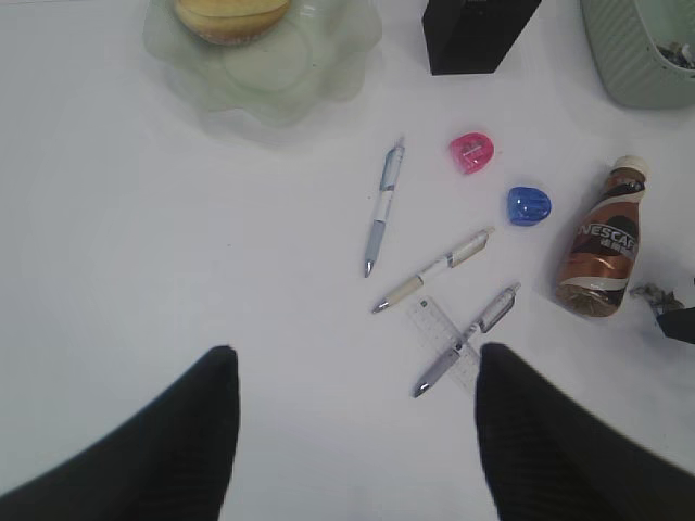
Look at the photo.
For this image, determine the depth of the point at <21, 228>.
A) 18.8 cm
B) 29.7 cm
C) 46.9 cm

C)

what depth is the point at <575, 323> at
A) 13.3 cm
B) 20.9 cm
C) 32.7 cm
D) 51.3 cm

D)

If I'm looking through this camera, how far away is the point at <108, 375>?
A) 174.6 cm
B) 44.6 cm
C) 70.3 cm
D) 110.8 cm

B)

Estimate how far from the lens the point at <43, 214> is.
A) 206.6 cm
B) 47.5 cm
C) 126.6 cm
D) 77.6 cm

B)

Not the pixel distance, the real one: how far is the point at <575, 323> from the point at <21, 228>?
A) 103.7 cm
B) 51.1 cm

B)

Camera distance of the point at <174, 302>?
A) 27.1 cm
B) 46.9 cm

B)

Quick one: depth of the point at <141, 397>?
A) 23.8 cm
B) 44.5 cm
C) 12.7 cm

B)

